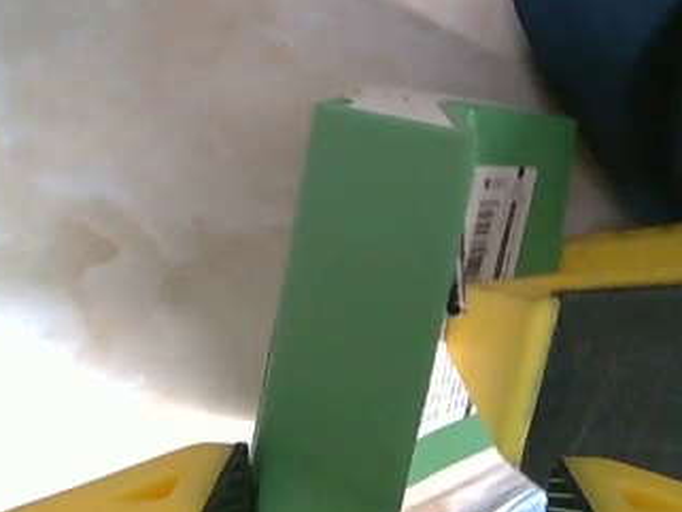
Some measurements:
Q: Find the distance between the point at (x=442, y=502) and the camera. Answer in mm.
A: I'd estimate 236 mm.
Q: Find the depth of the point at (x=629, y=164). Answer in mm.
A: 221 mm, roughly.
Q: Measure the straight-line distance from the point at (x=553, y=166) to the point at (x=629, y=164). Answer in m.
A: ~0.030 m
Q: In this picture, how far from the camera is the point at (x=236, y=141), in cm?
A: 17.9 cm from the camera.
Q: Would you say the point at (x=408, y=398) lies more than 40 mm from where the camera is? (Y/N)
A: Y.
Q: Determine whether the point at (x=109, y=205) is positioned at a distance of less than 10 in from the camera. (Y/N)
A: Y.
